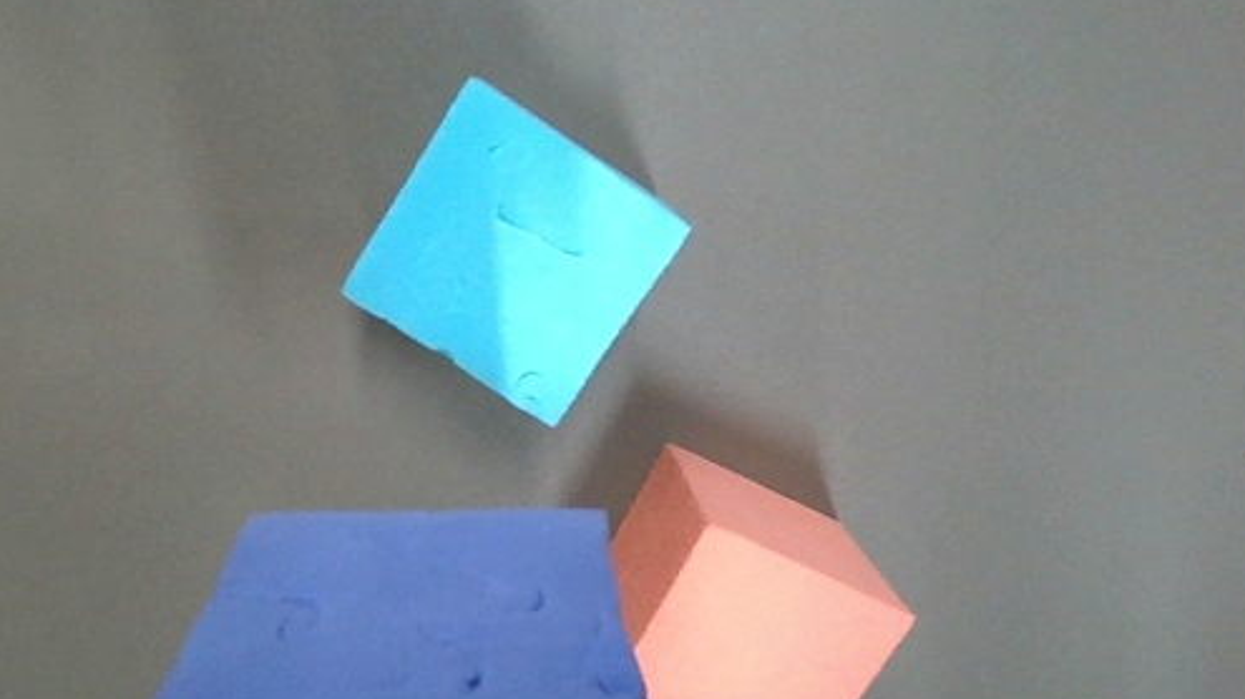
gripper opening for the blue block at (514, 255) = 2.4 in
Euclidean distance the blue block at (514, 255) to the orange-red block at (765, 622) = 4.5 in
